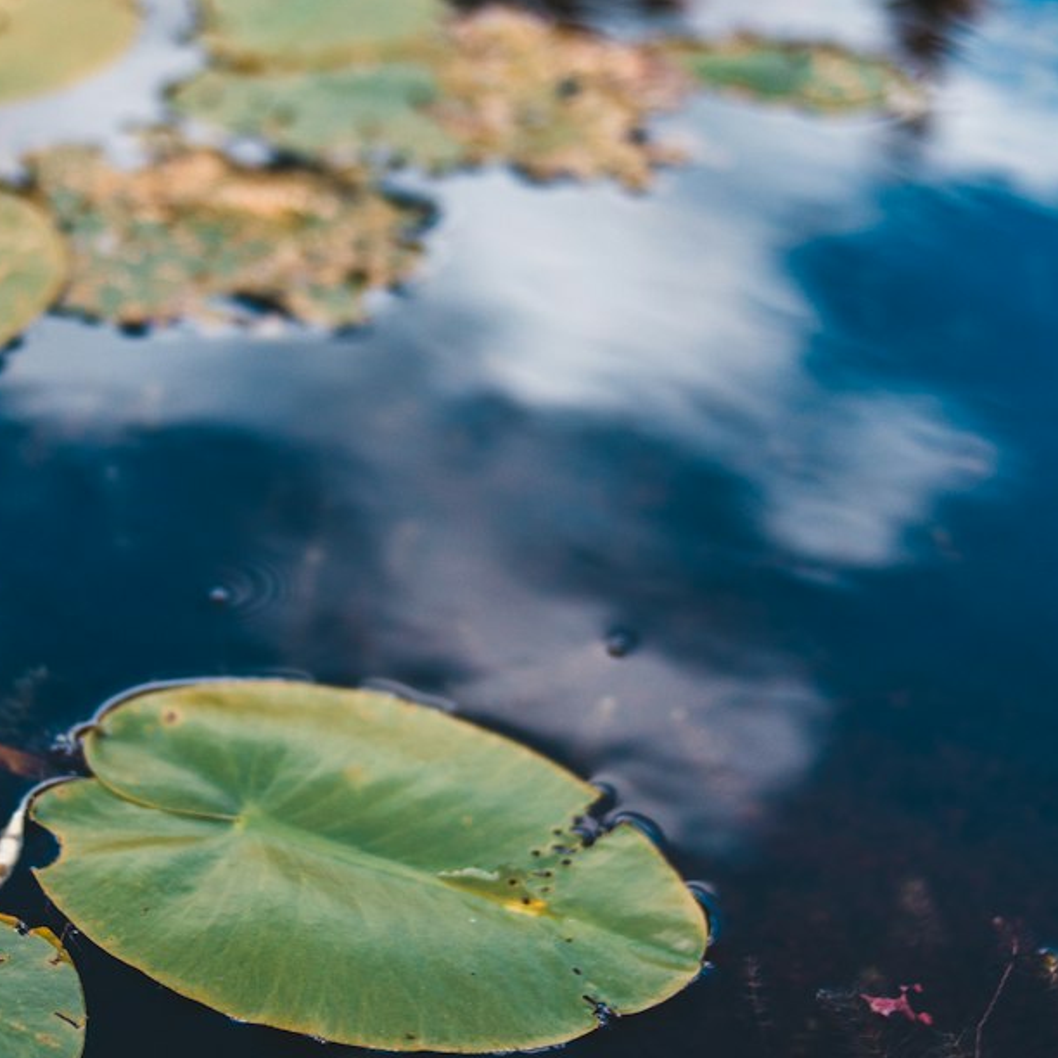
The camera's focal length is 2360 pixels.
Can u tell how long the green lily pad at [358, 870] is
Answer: 19.0 cm
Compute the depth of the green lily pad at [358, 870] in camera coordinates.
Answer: 66.2 cm
